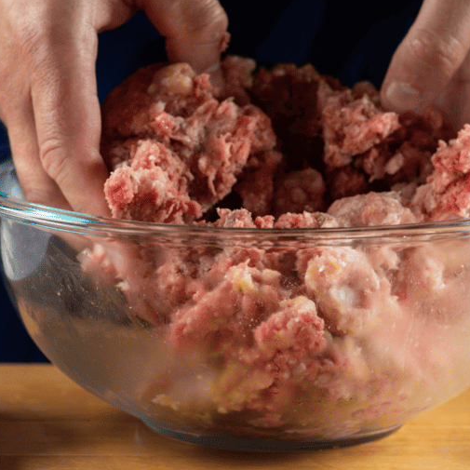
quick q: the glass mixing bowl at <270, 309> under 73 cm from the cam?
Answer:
yes
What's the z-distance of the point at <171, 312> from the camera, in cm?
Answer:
roughly 58.6 cm
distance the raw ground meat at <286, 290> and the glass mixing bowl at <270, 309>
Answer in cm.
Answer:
roughly 0.9 cm
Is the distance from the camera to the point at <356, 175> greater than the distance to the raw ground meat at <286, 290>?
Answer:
yes
